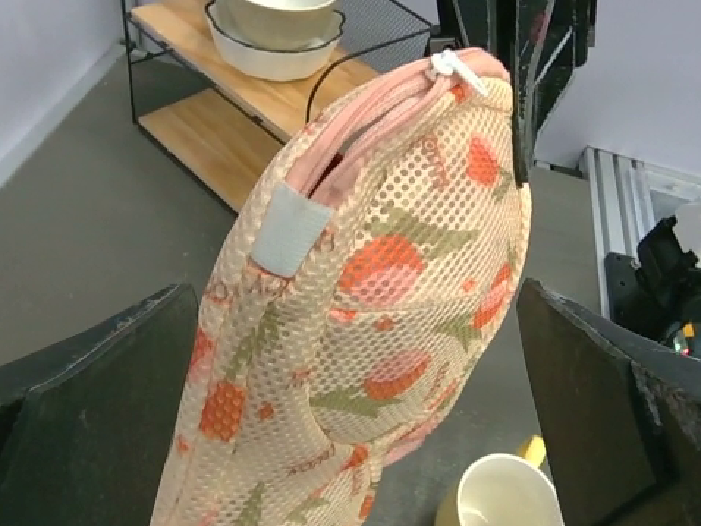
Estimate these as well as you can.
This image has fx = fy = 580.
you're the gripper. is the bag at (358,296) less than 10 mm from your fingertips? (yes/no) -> No
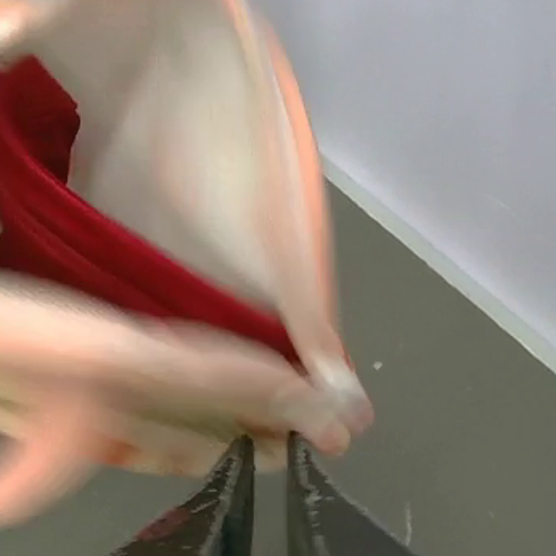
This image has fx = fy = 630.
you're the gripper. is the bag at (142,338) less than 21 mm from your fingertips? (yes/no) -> No
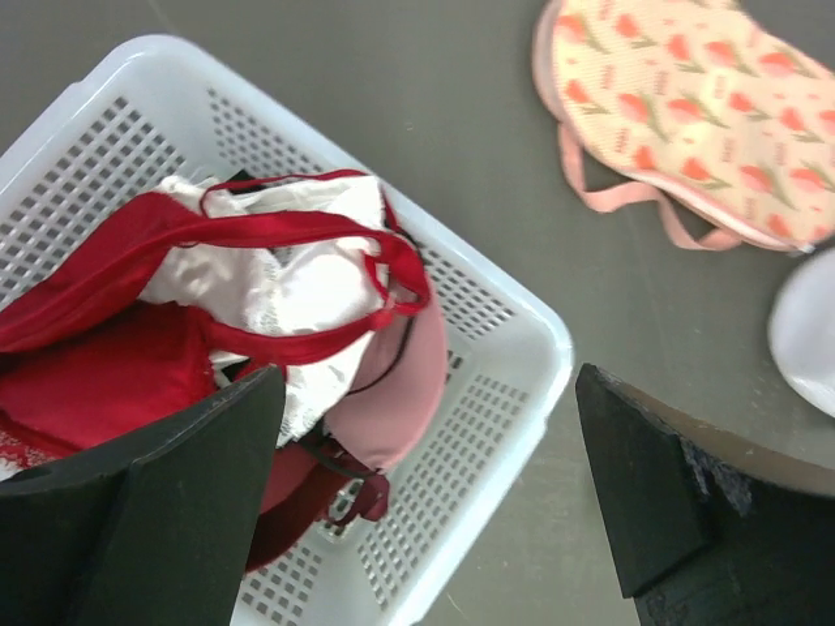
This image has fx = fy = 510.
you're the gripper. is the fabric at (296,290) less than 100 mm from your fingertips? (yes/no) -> No
